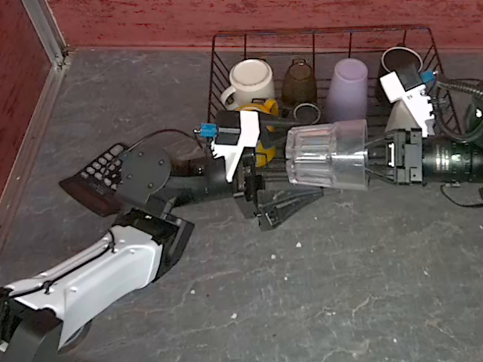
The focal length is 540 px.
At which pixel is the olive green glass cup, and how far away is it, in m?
(299, 82), 1.054 m
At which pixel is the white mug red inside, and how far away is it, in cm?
(250, 80), 104.6 cm
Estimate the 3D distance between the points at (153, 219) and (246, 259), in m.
0.302
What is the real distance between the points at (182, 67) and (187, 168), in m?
0.587
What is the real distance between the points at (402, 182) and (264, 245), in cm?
39.9
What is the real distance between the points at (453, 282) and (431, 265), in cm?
4.3
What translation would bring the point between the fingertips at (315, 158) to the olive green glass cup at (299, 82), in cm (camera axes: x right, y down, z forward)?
-1.7, -10.9, 38.0
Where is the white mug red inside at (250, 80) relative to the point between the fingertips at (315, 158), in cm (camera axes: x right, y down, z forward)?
-11.1, -11.1, 37.2
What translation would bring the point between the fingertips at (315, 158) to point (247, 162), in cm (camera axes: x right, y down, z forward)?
-8.4, 0.5, -1.0
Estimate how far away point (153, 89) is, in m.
1.169
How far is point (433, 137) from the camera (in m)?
0.647
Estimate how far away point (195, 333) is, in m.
0.847
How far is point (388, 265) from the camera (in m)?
0.921
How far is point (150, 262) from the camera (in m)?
0.611
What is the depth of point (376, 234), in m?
0.957
